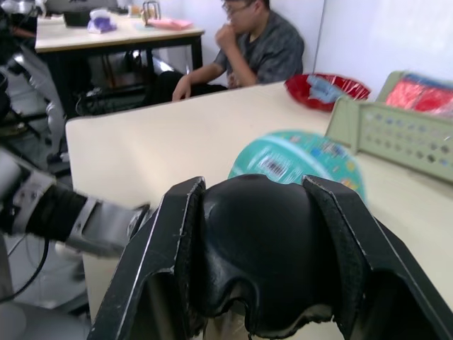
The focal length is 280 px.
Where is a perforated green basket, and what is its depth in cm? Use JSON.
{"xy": [414, 139], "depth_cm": 50.5}
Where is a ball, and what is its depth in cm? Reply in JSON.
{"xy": [285, 156], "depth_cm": 30.7}
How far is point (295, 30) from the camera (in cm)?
114.6
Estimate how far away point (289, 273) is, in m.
0.065
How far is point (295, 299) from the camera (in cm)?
6.3
